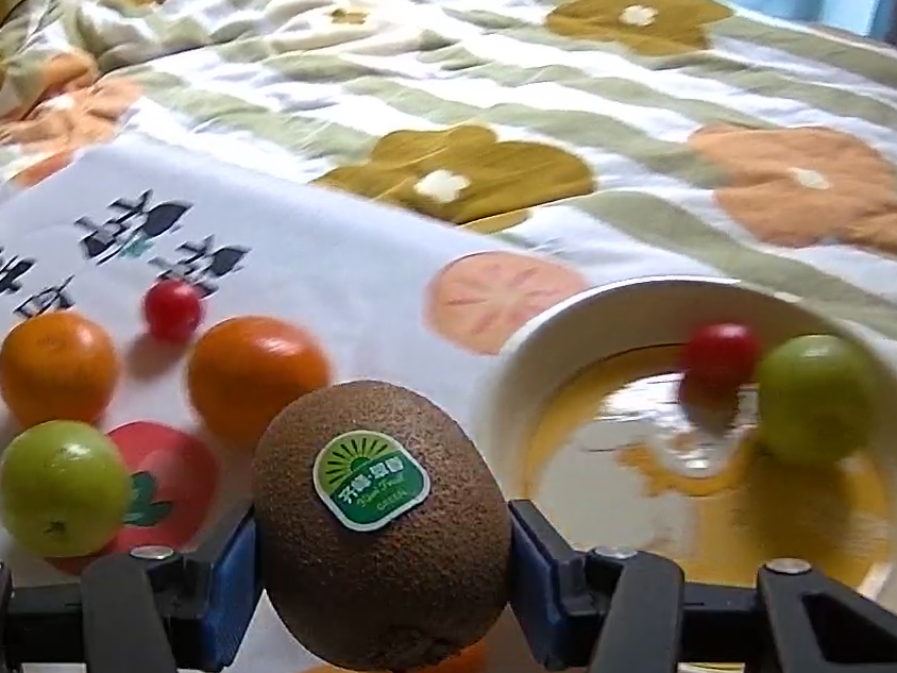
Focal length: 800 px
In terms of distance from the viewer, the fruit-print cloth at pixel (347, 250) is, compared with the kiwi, farther.
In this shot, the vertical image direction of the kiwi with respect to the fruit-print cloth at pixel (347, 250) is down.
